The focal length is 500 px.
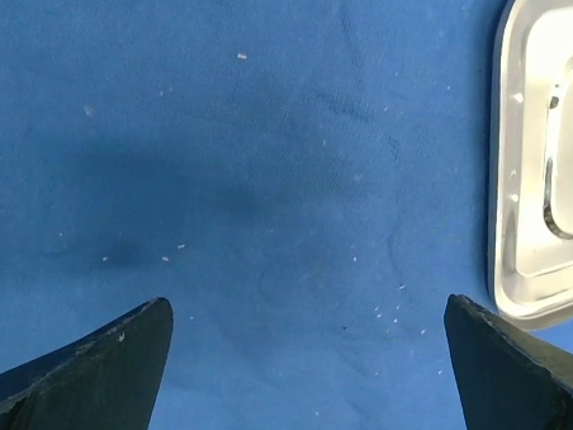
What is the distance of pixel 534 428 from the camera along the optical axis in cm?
8.1

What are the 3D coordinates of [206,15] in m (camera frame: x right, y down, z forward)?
(-0.023, -0.059, 0.149)

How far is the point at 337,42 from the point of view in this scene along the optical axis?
0.16 metres

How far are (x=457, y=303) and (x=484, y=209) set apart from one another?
0.280 ft

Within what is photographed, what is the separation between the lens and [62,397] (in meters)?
0.09

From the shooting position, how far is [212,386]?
0.645 ft

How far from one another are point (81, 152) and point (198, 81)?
0.04 m

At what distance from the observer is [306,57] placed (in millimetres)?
160

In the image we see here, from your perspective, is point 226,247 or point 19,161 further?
point 226,247

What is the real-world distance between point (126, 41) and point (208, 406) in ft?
0.45

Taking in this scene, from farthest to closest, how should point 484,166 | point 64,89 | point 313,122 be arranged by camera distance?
point 484,166
point 313,122
point 64,89

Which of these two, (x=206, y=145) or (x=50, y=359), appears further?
(x=206, y=145)

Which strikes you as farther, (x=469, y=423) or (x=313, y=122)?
(x=313, y=122)

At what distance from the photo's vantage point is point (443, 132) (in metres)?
0.18

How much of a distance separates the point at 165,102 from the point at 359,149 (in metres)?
0.07

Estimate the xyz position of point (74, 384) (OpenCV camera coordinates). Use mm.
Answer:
(-39, 31, 94)

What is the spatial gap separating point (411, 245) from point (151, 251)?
100 mm

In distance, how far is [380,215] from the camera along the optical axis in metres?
0.19

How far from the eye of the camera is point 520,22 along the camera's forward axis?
172 mm

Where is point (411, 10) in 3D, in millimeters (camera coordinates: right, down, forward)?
(42, -69, 164)

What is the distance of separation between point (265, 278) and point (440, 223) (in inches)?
2.95

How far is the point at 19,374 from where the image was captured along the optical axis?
9.4cm

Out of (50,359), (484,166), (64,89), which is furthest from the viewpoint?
(484,166)
